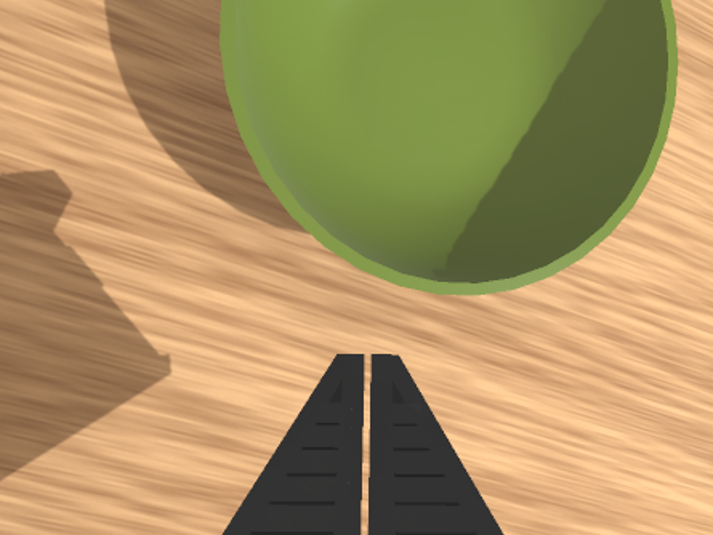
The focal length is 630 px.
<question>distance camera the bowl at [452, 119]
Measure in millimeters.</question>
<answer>175 mm</answer>
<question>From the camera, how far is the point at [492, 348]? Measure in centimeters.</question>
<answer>19 cm</answer>
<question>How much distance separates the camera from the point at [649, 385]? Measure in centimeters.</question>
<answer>20 cm</answer>
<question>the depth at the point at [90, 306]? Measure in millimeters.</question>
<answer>163 mm</answer>
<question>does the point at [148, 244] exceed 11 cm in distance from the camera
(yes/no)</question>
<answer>yes</answer>
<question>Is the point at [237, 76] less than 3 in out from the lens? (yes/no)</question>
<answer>no</answer>
